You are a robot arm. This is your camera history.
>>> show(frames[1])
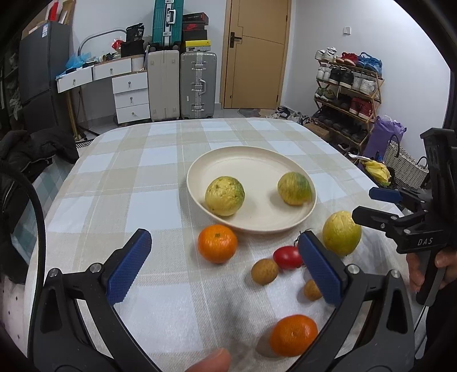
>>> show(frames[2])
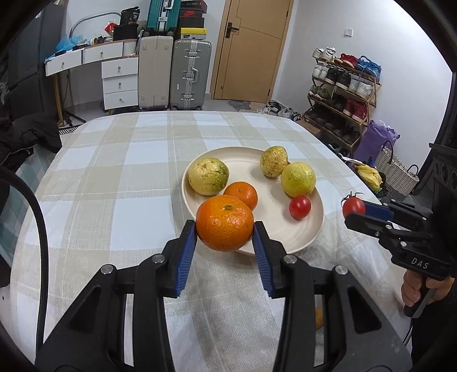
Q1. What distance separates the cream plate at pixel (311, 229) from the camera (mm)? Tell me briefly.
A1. About 199 mm.

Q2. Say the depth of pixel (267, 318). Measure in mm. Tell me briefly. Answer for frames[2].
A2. Maybe 123 mm.

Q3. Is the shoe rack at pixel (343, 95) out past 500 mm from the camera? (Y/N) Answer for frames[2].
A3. Y.

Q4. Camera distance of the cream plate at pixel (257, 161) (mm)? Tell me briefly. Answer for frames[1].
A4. About 331 mm from the camera.

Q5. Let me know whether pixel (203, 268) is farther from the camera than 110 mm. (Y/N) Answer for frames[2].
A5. Y.

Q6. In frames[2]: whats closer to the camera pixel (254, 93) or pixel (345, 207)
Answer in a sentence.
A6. That's pixel (345, 207).

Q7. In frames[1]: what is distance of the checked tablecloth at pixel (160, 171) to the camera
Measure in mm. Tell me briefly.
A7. Approximately 292 mm.

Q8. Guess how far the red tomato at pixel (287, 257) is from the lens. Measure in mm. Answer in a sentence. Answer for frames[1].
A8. The red tomato at pixel (287, 257) sits about 159 mm away.

